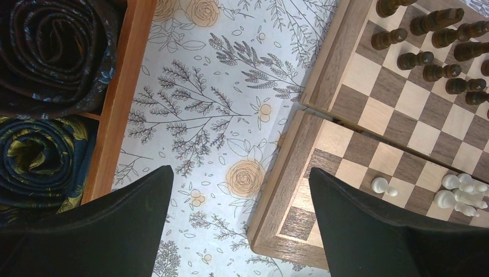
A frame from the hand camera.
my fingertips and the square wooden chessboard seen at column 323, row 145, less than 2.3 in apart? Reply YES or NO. NO
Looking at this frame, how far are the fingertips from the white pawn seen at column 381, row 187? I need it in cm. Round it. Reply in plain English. Straight-line range from the fingertips to the white pawn seen at column 381, row 187: 17 cm.
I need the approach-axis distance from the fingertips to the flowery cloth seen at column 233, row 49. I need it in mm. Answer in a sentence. To be level with the flowery cloth seen at column 233, row 49, the gripper must still advance 128 mm.
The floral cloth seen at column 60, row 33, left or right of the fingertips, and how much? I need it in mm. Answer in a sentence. Lining my fingers up with the floral cloth seen at column 60, row 33 takes a sideways move of 130 mm left.
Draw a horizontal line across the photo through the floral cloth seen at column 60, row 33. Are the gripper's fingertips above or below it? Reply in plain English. In the photo, the gripper's fingertips are below the floral cloth seen at column 60, row 33.
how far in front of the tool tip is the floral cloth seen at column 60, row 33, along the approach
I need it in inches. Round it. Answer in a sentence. Measured along the approach axis, the fingertips are short of the floral cloth seen at column 60, row 33 by 3 in.
